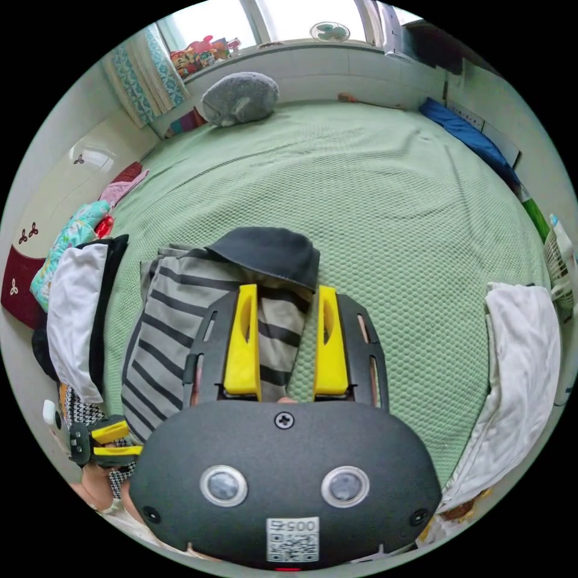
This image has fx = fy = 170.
what is distance between the point at (421, 349) and the point at (362, 264)
Options: 5 centimeters | 11 centimeters
Answer: 11 centimeters
Give me the direct distance from the point at (298, 384) to the point at (377, 203).
Options: 40 centimeters | 15 centimeters | 9 centimeters | 24 centimeters
Answer: 24 centimeters
Tell me the distance between the camera and the point at (421, 349).
Options: 13 centimeters | 9 centimeters | 6 centimeters | 4 centimeters
Answer: 13 centimeters
please estimate depth for the point at (380, 155)
Options: 25 centimeters | 13 centimeters
Answer: 25 centimeters
Which of the point at (362, 264) and the point at (377, 203) is at the greater distance from the camera?
Options: the point at (362, 264) | the point at (377, 203)
Answer: the point at (377, 203)
From where the camera sits, does the point at (182, 168) lie nearer than the point at (298, 384)?
Options: Yes | No
Answer: No
Report the depth value at the point at (380, 327).
Options: 15 centimeters | 20 centimeters
Answer: 15 centimeters
